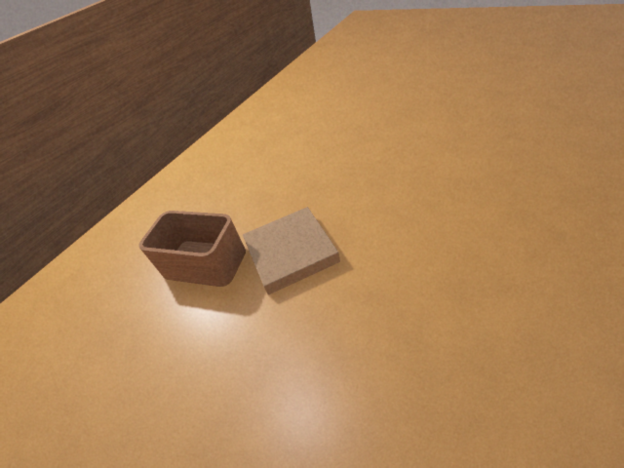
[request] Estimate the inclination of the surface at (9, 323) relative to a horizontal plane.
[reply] 0°
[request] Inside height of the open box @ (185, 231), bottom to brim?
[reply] 7 centimeters
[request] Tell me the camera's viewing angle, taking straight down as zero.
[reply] 44°
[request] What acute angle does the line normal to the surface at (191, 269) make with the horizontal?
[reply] 0°
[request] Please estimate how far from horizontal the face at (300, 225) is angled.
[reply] 0°
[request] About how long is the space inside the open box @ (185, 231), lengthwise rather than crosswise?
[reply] 12 centimeters
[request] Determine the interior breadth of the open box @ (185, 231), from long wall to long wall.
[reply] 8 centimeters
